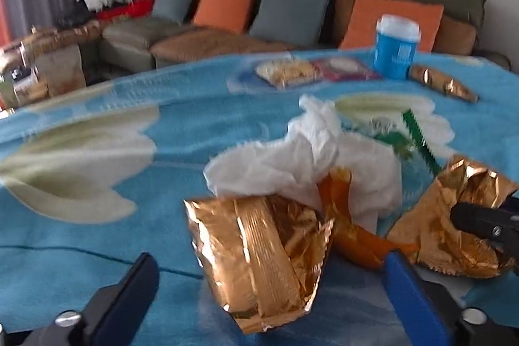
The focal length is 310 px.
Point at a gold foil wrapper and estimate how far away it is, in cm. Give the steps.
Pixel: (262, 250)
Opposite edges: (202, 267), (324, 262)
Size in pixels = √((324 − 202)² + (267 − 262)²) = 122 px
Physical size ≈ 5.7 cm
Depth = focal length × physical size ÷ size in pixels = 310 × 5.7 ÷ 122 = 14.5 cm
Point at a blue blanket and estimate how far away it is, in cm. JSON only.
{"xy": [46, 202], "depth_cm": 17.0}
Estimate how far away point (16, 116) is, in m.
0.256
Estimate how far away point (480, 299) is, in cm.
13.6
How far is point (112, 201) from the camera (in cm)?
18.0
